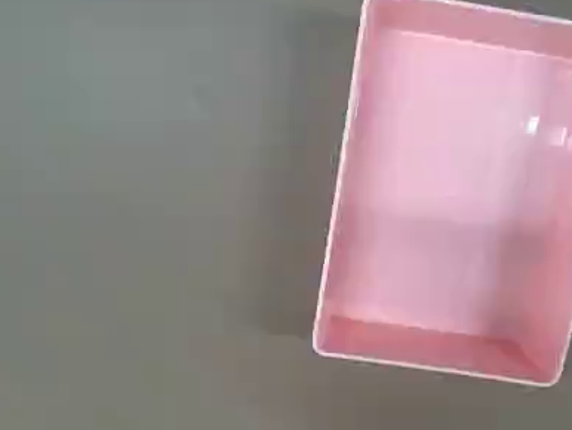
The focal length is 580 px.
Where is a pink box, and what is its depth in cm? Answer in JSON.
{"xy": [473, 184], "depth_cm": 60.3}
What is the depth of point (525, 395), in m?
0.664
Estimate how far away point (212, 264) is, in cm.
62.5
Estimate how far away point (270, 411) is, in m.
0.670
